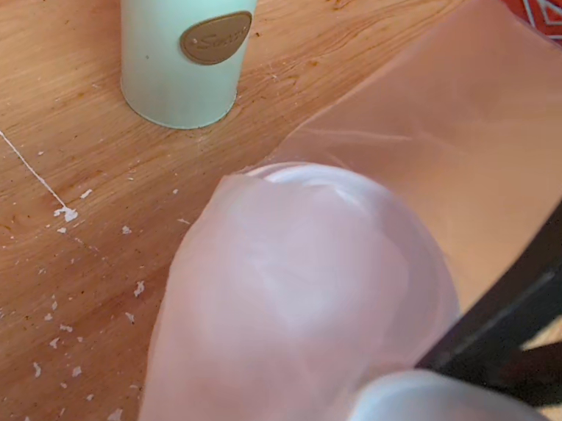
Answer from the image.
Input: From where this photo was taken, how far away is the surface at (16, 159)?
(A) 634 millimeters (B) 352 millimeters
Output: B
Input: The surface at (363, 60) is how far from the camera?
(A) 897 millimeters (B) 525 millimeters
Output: B
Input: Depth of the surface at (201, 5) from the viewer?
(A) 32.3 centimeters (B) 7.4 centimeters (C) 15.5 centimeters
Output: A
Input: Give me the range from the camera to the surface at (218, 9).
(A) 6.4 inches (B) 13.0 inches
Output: B
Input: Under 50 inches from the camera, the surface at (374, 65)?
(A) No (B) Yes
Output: B
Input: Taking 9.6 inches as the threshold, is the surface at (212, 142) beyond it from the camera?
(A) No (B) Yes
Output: B
